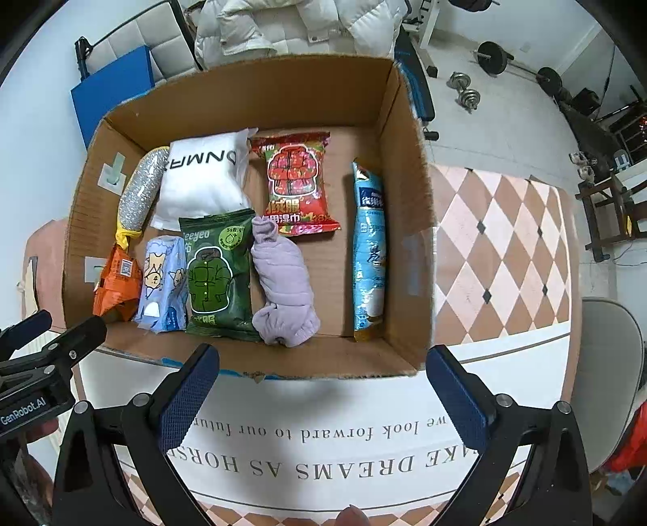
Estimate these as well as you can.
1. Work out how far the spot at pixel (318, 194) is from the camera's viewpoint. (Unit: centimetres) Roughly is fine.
It's about 21 centimetres away.
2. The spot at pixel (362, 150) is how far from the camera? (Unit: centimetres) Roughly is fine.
Estimated at 25 centimetres.
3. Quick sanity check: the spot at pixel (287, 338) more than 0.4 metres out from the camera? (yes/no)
No.
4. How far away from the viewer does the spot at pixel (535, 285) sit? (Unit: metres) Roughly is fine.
0.24 metres, roughly.
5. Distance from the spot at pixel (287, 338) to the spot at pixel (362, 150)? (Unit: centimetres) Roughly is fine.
~21 centimetres
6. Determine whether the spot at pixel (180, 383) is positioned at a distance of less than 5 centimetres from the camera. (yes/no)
No.
